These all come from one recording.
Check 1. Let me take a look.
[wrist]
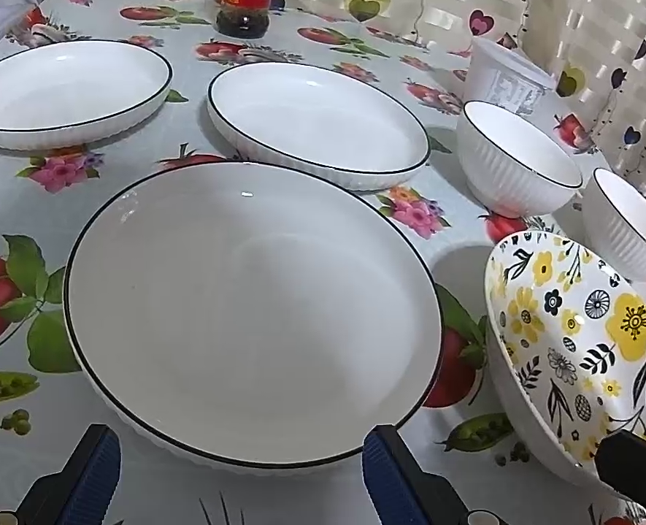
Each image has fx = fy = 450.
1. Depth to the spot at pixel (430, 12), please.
Roughly 25.8 in.
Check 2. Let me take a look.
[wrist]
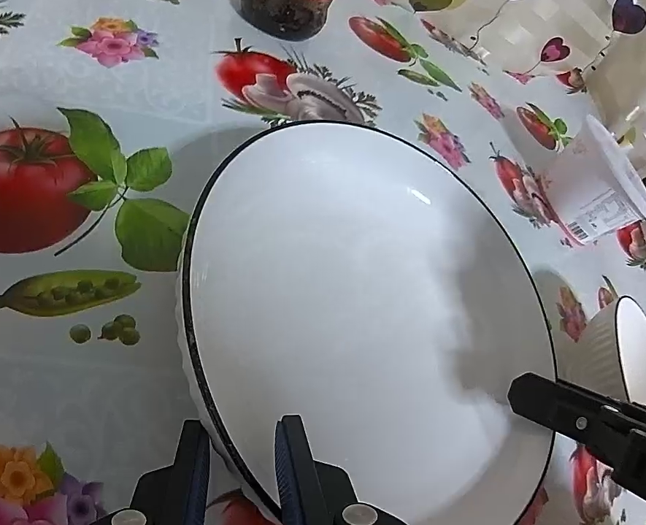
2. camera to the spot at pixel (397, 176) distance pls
Roughly 7.6 in.
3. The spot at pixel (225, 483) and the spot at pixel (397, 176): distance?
Roughly 5.7 in.
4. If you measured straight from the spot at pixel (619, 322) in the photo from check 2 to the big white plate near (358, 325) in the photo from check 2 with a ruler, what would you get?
Roughly 7.6 in.
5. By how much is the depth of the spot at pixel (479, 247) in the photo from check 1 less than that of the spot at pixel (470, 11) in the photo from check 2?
5.9 in.
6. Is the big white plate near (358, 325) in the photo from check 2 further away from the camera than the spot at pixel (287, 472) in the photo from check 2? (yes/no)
Yes.
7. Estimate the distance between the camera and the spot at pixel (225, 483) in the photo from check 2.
Roughly 5.6 in.
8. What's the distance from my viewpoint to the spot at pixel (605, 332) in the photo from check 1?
Roughly 10.7 in.
